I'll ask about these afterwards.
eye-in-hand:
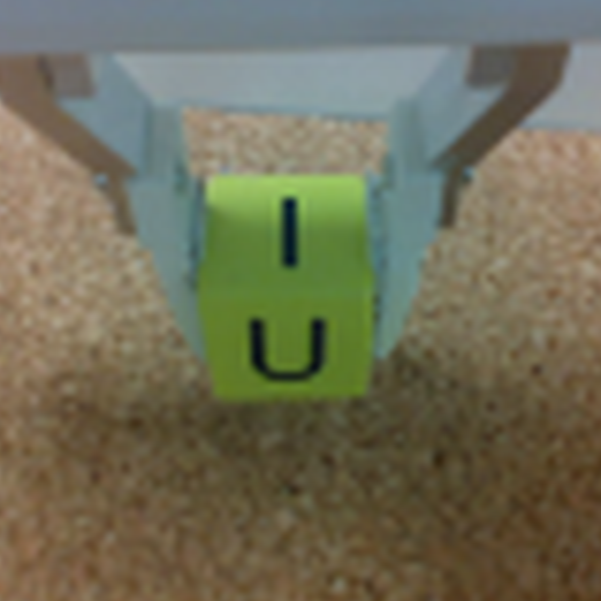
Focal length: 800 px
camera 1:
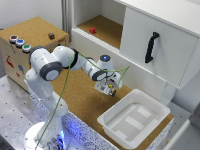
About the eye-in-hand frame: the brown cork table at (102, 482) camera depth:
0.18 m
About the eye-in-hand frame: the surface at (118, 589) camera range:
0.16 m
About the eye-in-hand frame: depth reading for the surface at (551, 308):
0.22 m
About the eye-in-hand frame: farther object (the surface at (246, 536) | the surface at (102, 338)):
the surface at (102, 338)
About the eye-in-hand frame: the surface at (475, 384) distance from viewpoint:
0.20 m
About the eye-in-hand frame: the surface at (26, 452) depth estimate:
0.18 m
